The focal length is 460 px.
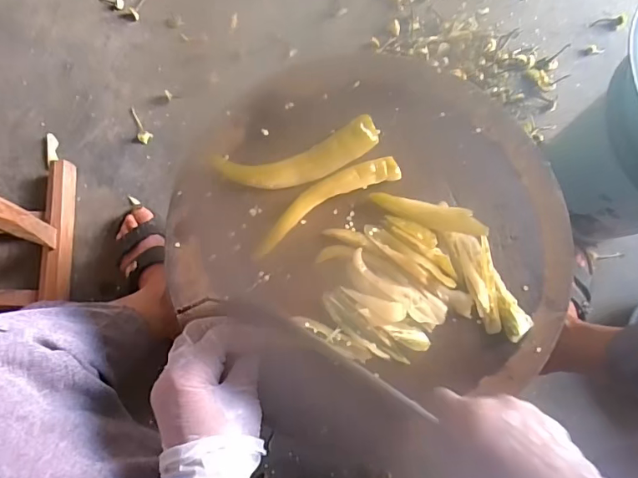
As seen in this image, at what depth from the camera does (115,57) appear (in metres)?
0.839

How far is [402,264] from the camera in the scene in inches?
15.30

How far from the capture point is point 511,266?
1.349ft

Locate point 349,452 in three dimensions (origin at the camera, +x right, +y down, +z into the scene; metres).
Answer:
(0.049, 0.340, 0.741)

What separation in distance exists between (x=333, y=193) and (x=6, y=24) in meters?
0.808

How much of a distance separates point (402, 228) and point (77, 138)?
0.658 metres

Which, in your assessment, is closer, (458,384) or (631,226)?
(458,384)

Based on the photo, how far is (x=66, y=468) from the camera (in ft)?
1.002

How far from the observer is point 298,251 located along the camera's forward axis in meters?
0.402

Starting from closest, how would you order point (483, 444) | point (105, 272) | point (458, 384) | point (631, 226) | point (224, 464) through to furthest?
1. point (483, 444)
2. point (224, 464)
3. point (458, 384)
4. point (631, 226)
5. point (105, 272)

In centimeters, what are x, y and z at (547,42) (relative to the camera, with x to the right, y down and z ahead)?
(42.8, -36.8, 87.0)

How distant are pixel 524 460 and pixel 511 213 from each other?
231 mm

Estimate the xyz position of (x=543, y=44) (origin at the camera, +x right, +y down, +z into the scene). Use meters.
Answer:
(0.419, -0.363, 0.868)

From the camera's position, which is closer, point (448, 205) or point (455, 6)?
point (448, 205)

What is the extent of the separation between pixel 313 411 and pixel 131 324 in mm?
364

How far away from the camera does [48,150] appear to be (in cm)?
79.2

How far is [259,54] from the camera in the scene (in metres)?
0.870

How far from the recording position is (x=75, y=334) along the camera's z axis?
1.354 ft

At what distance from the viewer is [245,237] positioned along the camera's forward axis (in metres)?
0.402

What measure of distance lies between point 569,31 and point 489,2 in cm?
16.1

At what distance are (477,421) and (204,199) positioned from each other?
27.3 cm

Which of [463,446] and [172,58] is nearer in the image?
[463,446]

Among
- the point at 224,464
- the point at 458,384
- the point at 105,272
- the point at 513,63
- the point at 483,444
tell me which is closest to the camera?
the point at 483,444
